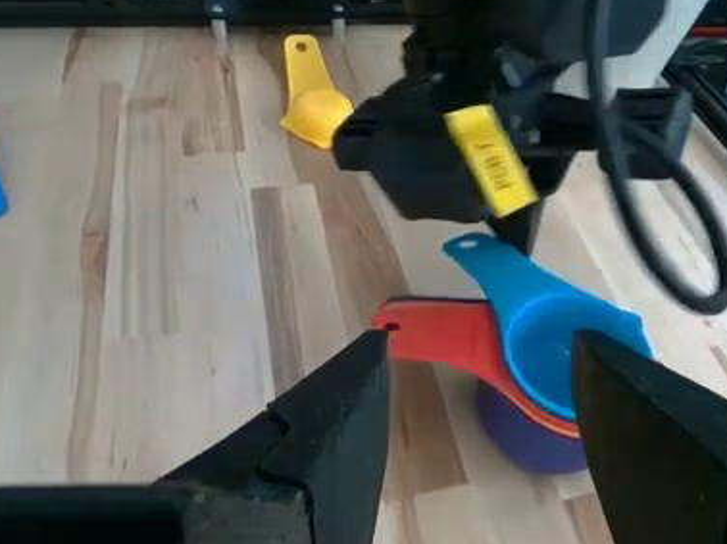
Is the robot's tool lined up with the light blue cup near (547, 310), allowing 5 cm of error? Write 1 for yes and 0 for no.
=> 0
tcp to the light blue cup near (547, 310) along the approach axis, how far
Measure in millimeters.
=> 191 mm
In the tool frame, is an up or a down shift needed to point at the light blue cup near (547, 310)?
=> down
